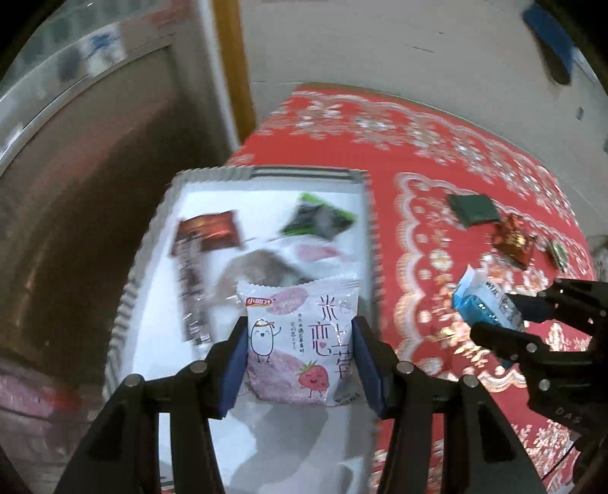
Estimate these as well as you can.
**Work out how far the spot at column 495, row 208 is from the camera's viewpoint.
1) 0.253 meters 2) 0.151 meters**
1

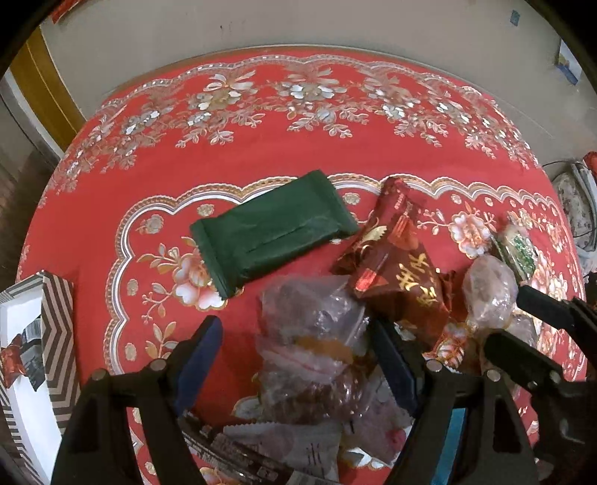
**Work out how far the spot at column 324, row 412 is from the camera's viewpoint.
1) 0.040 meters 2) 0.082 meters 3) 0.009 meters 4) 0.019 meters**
2

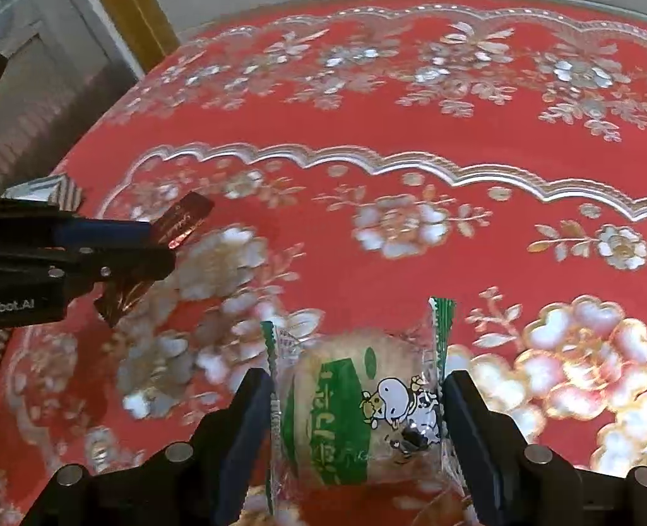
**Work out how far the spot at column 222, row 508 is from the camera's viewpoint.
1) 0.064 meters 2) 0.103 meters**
1

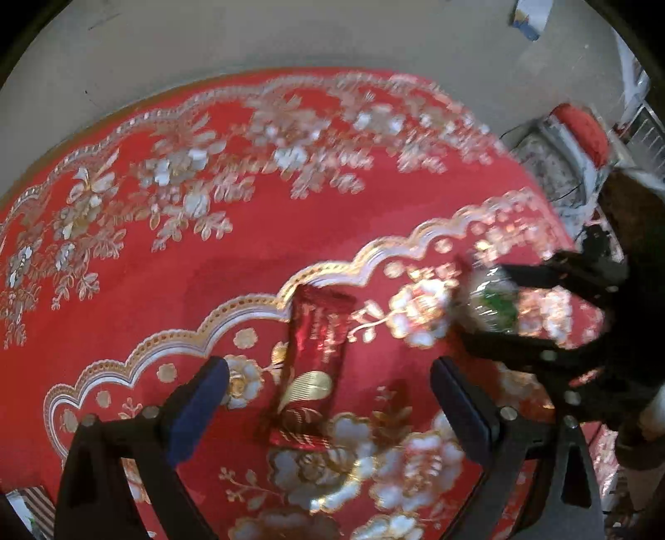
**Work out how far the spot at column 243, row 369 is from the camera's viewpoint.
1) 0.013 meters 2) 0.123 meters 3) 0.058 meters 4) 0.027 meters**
2

